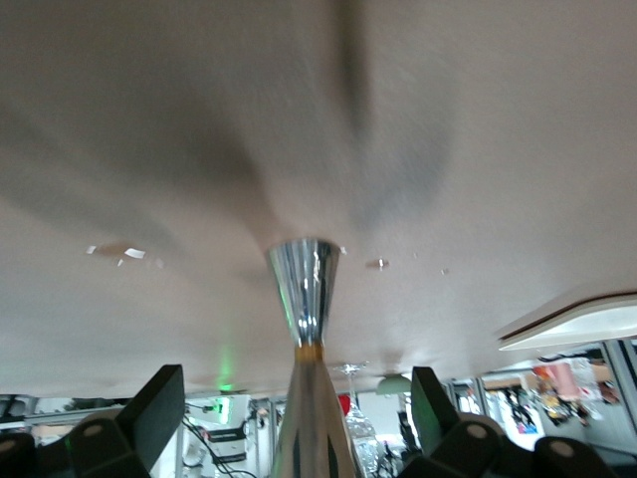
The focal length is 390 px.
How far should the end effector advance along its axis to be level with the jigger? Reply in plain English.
Estimated 0.031 meters.
